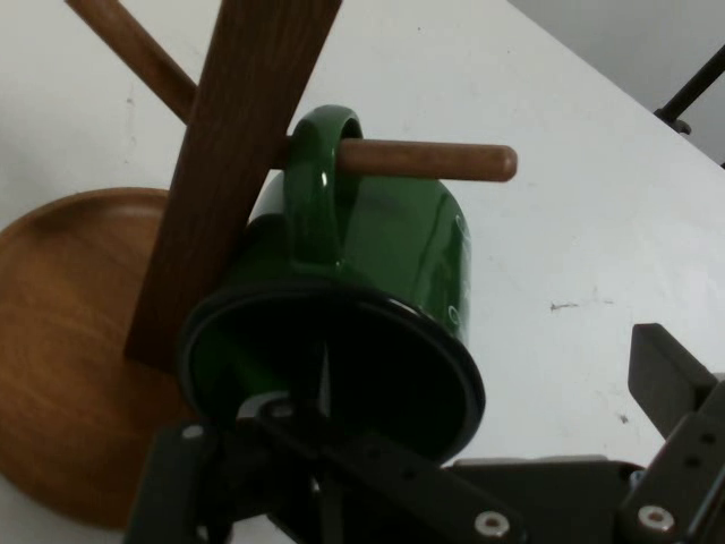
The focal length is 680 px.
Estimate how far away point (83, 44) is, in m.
0.361
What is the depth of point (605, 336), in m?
0.411
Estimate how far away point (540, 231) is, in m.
0.441
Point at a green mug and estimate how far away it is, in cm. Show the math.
Location: (389, 269)
Edges: (240, 242), (479, 376)
Span in pixels = √((479 − 240)² + (376 − 242)²) = 274 px
True span ≈ 7.7 cm
Distance = focal length × true span ÷ span in pixels = 680 × 7.7 ÷ 274 = 19.1 cm
